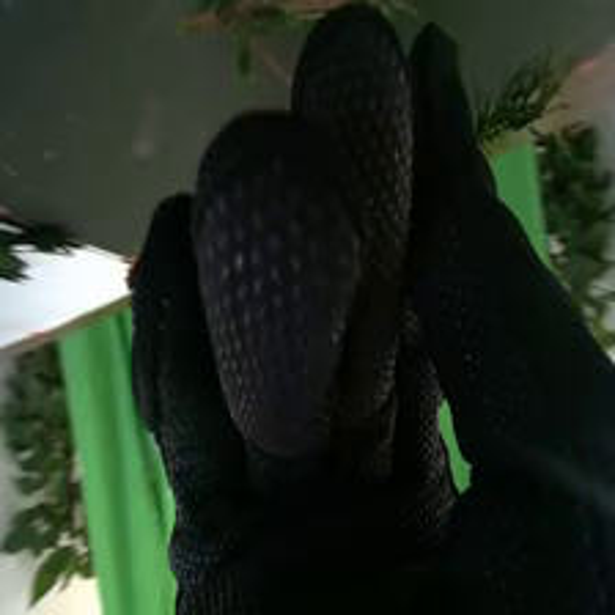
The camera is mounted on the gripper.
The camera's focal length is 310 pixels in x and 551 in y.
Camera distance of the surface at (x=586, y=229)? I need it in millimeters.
around 2305 millimeters
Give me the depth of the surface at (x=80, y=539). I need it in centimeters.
around 251.8 centimeters
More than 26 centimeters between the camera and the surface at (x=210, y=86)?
no
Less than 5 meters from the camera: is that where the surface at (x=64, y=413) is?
yes
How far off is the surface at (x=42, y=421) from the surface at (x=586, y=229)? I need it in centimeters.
around 430.3 centimeters
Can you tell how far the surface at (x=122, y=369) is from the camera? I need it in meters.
around 1.302 meters
